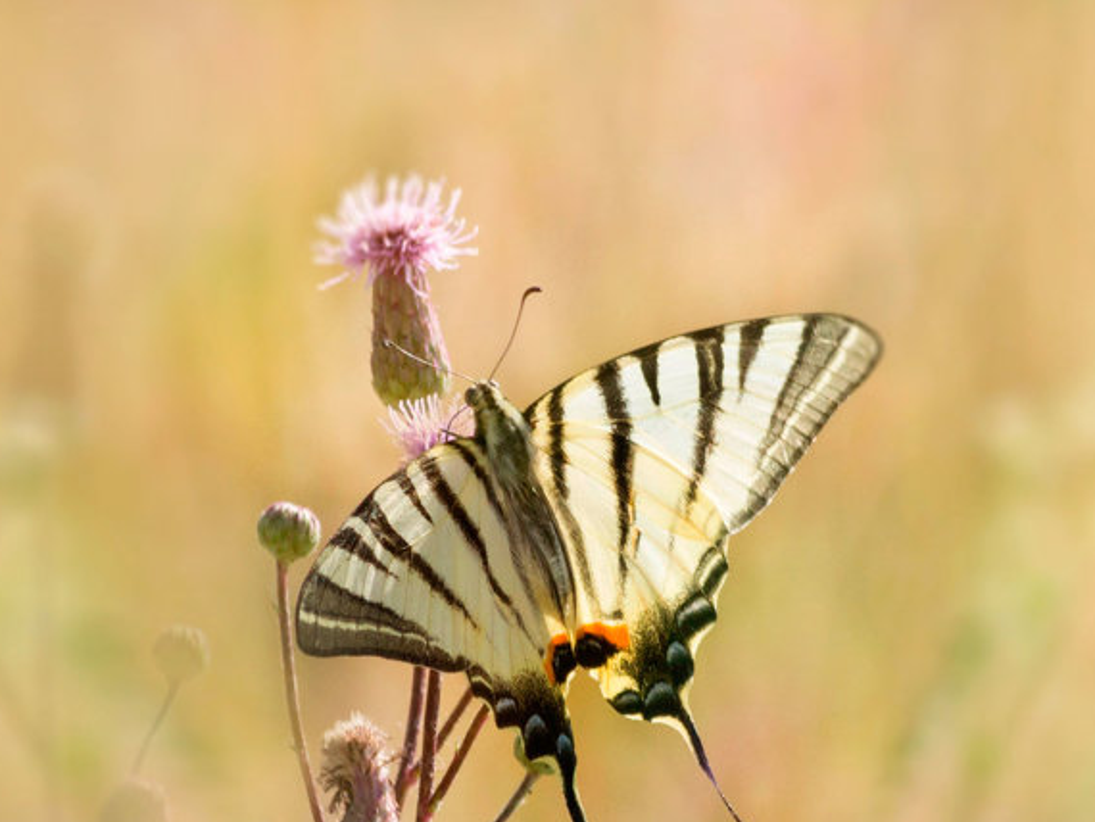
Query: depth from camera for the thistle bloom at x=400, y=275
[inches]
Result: 8.6 in
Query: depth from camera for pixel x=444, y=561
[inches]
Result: 7.9 in
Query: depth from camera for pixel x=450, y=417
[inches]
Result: 8.4 in
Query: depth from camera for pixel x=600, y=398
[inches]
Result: 8.7 in
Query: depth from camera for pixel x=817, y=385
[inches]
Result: 8.4 in
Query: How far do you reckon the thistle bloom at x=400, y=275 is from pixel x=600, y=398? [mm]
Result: 20 mm
